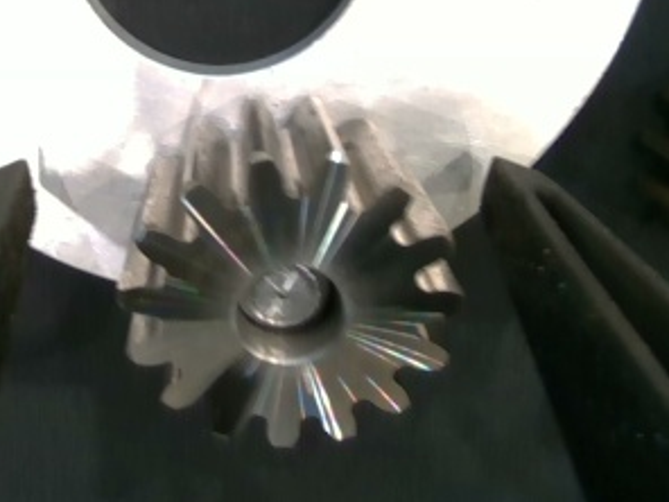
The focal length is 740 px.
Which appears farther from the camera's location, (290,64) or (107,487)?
(107,487)

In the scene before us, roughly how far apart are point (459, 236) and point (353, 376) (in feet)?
0.151

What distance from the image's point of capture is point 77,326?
14.8 cm

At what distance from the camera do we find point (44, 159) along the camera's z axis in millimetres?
125

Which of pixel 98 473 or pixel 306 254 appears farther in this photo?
pixel 98 473

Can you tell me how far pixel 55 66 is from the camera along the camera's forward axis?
4.63 inches

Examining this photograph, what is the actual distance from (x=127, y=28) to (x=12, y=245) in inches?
1.70

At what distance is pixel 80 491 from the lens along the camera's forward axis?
16.8 cm

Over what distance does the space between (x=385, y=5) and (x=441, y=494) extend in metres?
0.113

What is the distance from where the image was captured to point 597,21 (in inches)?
5.00

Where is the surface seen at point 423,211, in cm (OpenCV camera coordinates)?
(1.2, -0.6, 10.8)

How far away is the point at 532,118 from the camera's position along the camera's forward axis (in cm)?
13.3

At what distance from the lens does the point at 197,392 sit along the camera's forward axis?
112mm

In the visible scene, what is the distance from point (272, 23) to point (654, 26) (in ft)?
0.211

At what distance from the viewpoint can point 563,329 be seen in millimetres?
107

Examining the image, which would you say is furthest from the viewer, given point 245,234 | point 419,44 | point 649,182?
point 649,182

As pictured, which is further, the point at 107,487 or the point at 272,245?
the point at 107,487

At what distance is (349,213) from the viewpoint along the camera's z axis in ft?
0.340

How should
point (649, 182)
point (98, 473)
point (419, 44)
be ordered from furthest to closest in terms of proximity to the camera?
point (98, 473)
point (649, 182)
point (419, 44)

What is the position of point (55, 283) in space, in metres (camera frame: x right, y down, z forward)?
(-0.057, 0.007, 0.143)

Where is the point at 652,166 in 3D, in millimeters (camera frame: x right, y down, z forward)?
(56, -16, 146)

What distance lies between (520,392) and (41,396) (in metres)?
0.103

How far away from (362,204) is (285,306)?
2.0 centimetres
